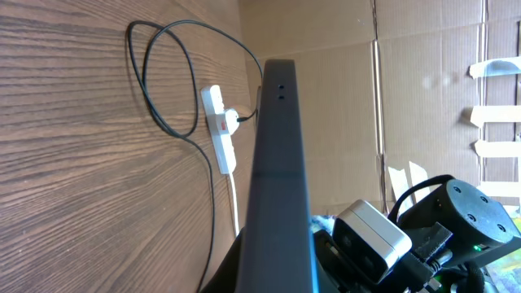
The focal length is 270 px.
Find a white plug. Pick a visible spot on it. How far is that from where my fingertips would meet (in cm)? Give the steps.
Where the fingertips would meet: pixel (258, 240), depth ≈ 9.5 cm
White plug: pixel (223, 124), depth ≈ 57.1 cm
Ahead = object depth − fingertip depth = 57.1 − 9.5 = 47.6 cm
Right of the fingertips ≈ -8.0 cm
Down from the fingertips ≈ -8.2 cm
Straight-line distance = √(ahead² + right² + down²) = √(47.6² + (-8.0)² + (-8.2)²) = 49.0 cm
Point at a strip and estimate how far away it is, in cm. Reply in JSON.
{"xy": [501, 66], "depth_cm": 78.0}
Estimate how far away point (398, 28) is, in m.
0.823
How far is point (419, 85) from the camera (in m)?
0.844
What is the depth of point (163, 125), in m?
0.421
